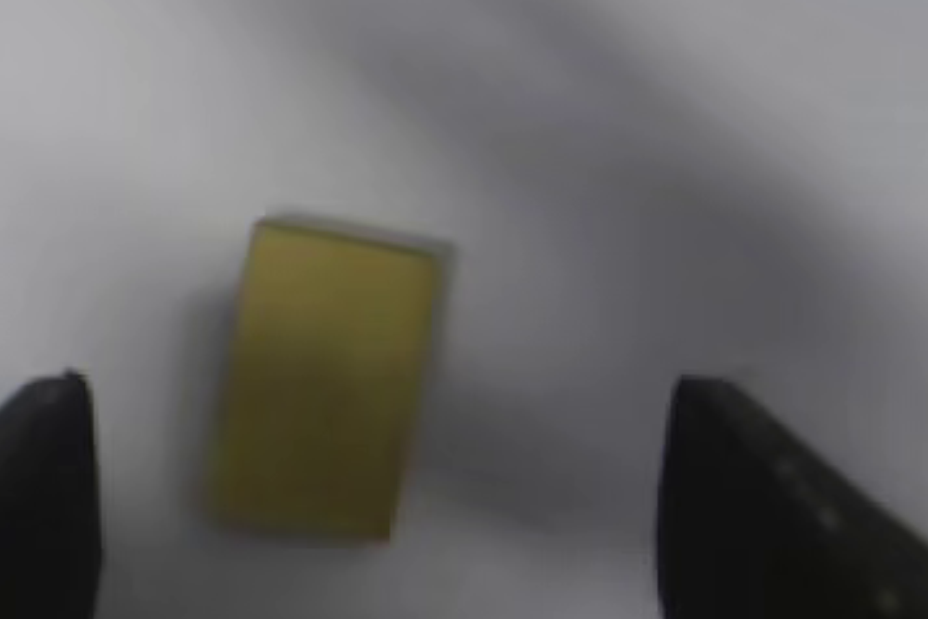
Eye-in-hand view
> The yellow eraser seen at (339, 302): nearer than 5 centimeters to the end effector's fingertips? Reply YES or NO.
YES
